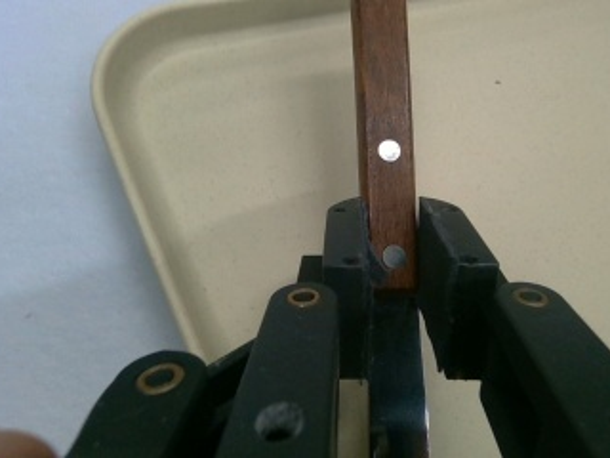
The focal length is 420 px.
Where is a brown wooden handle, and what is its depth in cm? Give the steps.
Position in the image: (384, 178)
Edges: (360, 146), (411, 144)
Size in pixels = √((411 − 360)² + (146 − 144)²) = 51 px
Physical size ≈ 1.2 cm
Distance = focal length × physical size / size in pixels = 420 × 1.2 / 51 = 9.9 cm
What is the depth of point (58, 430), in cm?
9.4
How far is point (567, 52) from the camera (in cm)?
19.3
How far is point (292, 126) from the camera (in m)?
0.14
